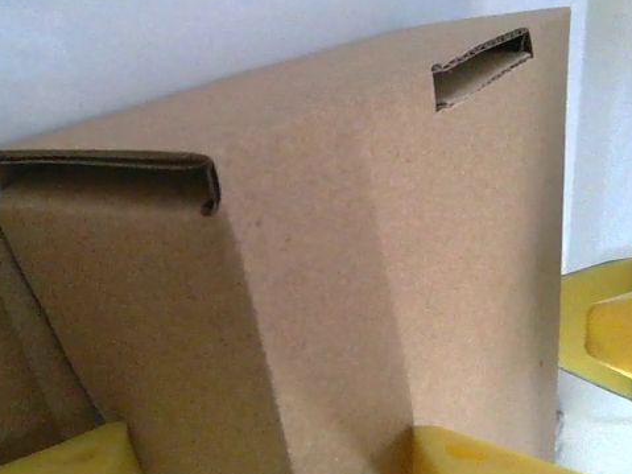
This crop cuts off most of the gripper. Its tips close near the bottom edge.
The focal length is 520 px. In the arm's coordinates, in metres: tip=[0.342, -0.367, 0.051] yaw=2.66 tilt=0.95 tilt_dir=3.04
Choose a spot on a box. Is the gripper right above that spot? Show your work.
Box: at (370, 237)
Spot straight below the gripper: (273, 453)
Offset right in the image ≈ -0.005 m (as if seen from straight overhead; perspective puts the point's pixel right of the landing spot)
Offset up in the image ≈ 0.040 m
Image right, in the arm's axes = (cos(yaw), sin(yaw)) = (cos(2.66), sin(2.66)) = (-0.886, 0.463)
Image up, in the arm's axes = (-sin(yaw), cos(yaw)) = (-0.463, -0.886)
Move = offset right × image right + offset up × image up = -0.005 × (-0.886, 0.463) + 0.040 × (-0.463, -0.886) = (-0.014, -0.038) m
Target = tip + move = (0.342, -0.367) + (-0.014, -0.038) = (0.328, -0.405) m
Distance to move = √((-0.014)² + (-0.038)²) = 0.040 m
Lined up (within 0.02 m)? 0.040 ≥ 0.02, so no
